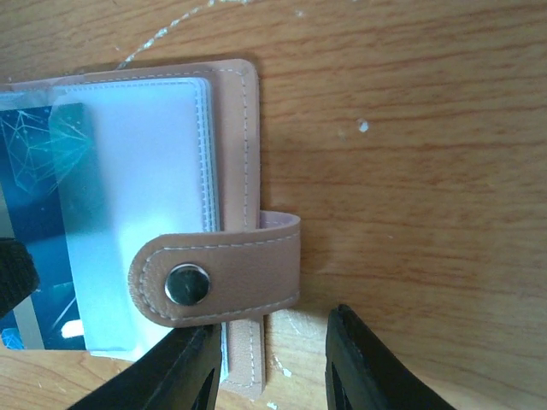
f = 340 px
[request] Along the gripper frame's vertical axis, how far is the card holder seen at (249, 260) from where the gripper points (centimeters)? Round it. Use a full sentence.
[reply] In tool coordinates, the vertical delta from the gripper's pointing axis to the card holder seen at (249, 260) is 3 cm up.
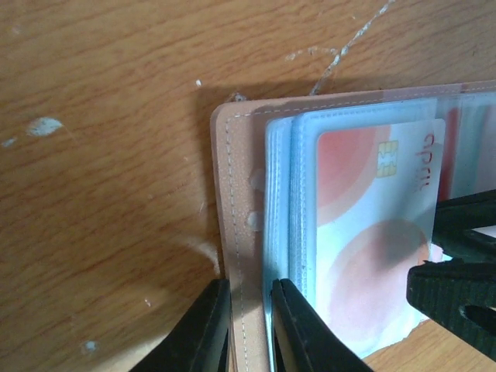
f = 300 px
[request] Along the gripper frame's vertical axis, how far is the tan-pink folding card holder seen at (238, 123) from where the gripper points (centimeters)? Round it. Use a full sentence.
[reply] In tool coordinates, the vertical delta from the gripper's pointing axis to the tan-pink folding card holder seen at (238, 123) is 5 cm up.
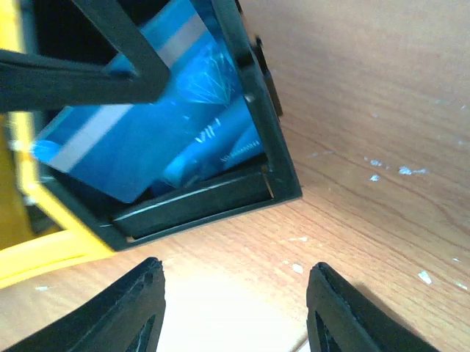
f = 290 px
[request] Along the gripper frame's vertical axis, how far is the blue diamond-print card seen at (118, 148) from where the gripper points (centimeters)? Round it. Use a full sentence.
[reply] In tool coordinates, the vertical delta from the gripper's pointing axis to the blue diamond-print card seen at (118, 148) is 2 cm up.
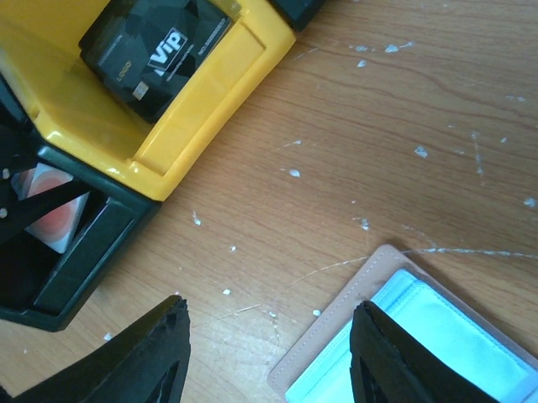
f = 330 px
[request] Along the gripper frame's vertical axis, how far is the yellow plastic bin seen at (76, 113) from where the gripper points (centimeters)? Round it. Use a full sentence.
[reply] In tool coordinates, the vertical delta from the gripper's pointing axis to the yellow plastic bin seen at (76, 113) is 3 cm up.
